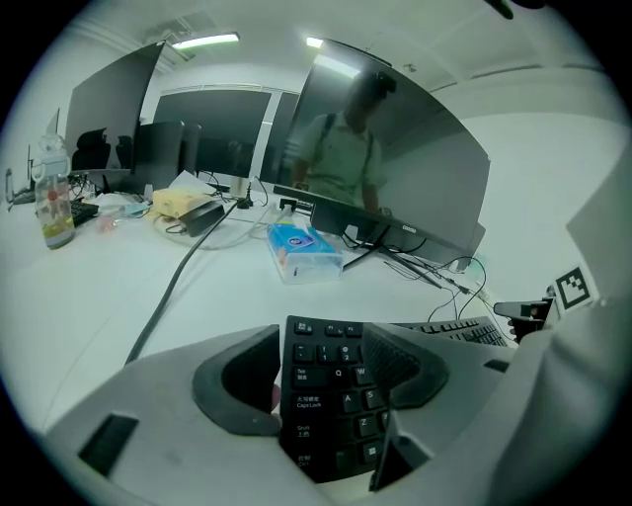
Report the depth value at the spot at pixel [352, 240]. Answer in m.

roughly 0.423 m

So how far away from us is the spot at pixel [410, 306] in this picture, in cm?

roughly 24.0 cm

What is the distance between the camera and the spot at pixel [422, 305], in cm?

roughly 25.2 cm

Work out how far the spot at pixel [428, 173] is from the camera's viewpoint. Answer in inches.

roughly 10.7 in

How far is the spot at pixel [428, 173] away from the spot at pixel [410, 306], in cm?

roughly 29.2 cm

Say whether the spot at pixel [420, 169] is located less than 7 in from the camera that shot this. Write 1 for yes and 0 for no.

0

